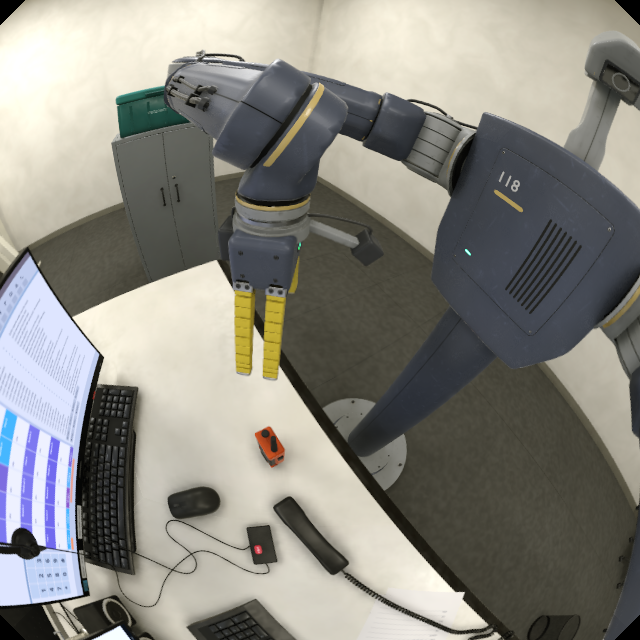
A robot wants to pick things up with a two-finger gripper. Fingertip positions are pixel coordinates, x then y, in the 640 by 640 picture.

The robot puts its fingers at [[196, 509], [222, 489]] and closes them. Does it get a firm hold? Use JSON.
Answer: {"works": false, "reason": "finger_hits_object"}

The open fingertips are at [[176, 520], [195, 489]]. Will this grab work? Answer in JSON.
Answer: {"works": false, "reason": "finger_hits_object"}

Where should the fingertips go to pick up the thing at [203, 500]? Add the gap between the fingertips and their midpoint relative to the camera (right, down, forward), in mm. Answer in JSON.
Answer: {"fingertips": [[188, 484], [199, 521]], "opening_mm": 82, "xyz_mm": [-257, 372, 399]}

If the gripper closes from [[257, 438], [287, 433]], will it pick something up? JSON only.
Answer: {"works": true}

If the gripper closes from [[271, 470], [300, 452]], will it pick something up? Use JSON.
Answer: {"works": false, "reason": "misses"}

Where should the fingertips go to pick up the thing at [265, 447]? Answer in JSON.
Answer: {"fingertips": [[255, 445], [284, 429]]}

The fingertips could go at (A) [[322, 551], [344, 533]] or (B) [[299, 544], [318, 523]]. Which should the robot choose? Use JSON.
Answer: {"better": "B", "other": "finger_hits_object"}

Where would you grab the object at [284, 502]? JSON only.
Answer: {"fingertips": [[297, 544], [322, 528]]}

